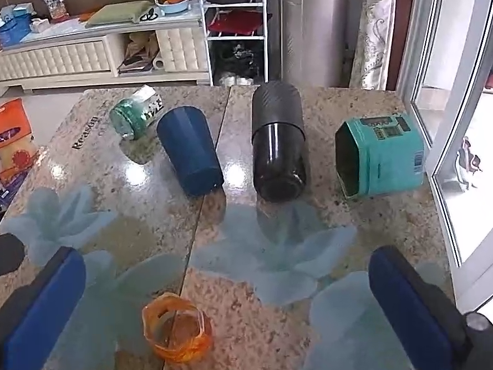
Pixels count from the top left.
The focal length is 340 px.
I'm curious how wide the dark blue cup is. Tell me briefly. 6.0 cm, roughly.
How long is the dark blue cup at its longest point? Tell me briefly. It's 12.6 cm long.
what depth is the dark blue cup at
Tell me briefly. Close to 45.0 cm.
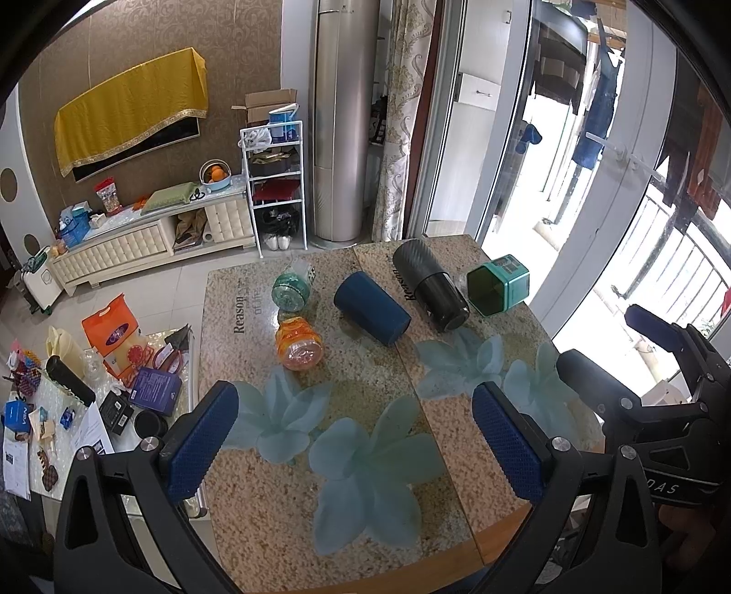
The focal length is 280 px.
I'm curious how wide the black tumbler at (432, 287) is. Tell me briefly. 6.7 cm, roughly.
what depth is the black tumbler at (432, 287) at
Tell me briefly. Close to 45.2 cm.
